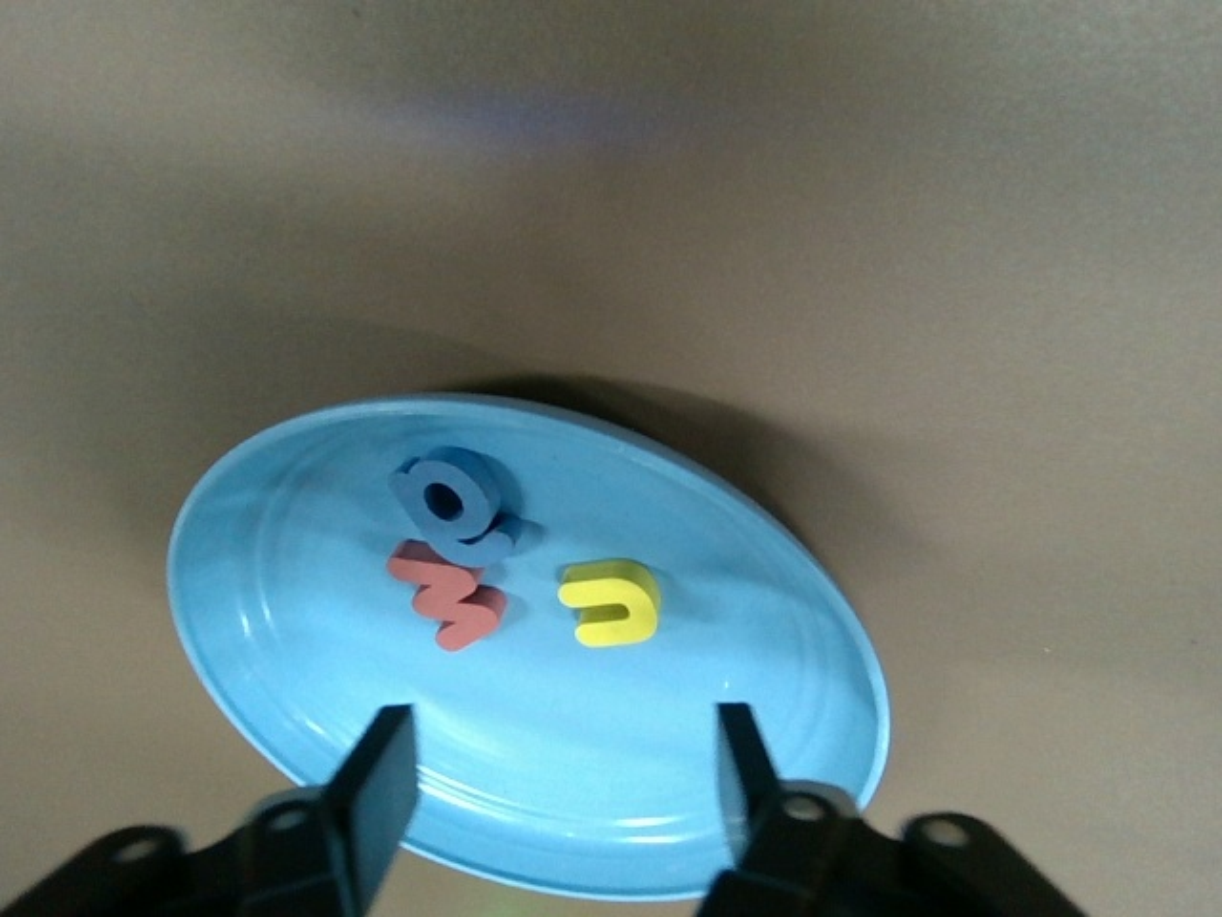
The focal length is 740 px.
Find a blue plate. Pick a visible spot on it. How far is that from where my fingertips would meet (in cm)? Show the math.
Where the fingertips would meet: pixel (566, 730), depth ≈ 16.4 cm
Blue plate: pixel (569, 759), depth ≈ 23.8 cm
Ahead = object depth - fingertip depth = 23.8 - 16.4 = 7.4 cm
Right of the fingertips ≈ -0.4 cm
Down from the fingertips ≈ 3.6 cm
Straight-line distance = √(ahead² + right² + down²) = √(7.4² + (-0.4)² + 3.6²) = 8.2 cm
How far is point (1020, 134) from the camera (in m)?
0.123
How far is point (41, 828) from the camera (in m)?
0.374
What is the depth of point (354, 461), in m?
0.183
